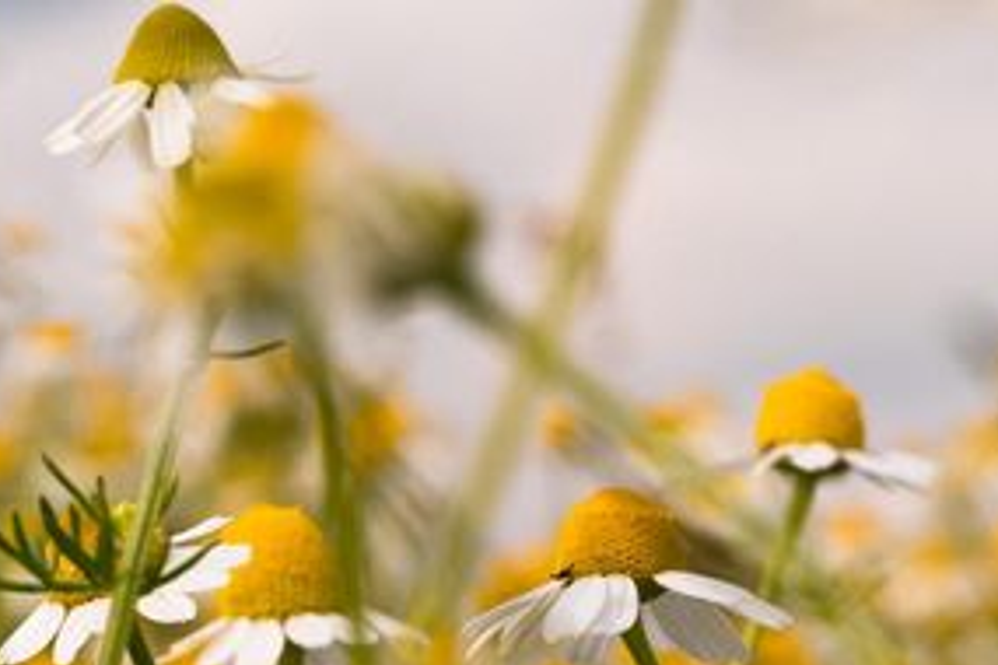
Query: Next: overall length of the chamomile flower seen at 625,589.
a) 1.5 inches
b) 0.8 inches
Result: b
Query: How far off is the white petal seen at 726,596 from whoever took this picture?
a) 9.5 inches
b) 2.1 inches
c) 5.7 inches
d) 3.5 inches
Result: a
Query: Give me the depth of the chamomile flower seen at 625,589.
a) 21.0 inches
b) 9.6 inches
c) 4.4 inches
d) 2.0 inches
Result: b
